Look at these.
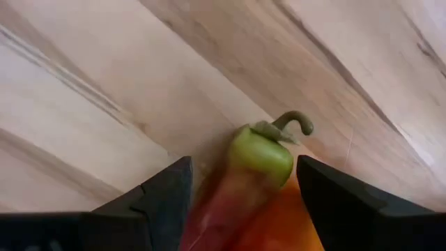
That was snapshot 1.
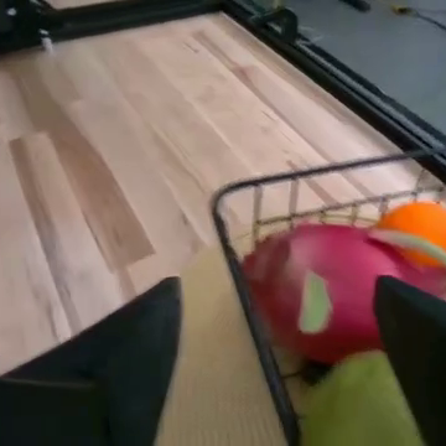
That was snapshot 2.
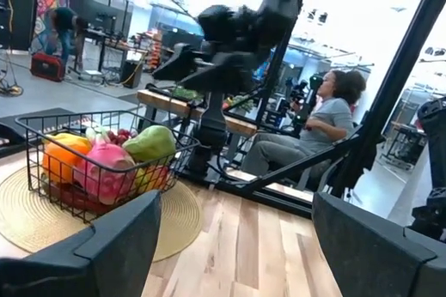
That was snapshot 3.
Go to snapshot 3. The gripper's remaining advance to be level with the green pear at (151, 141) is 38.2 cm.
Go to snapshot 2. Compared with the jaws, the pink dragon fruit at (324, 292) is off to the right.
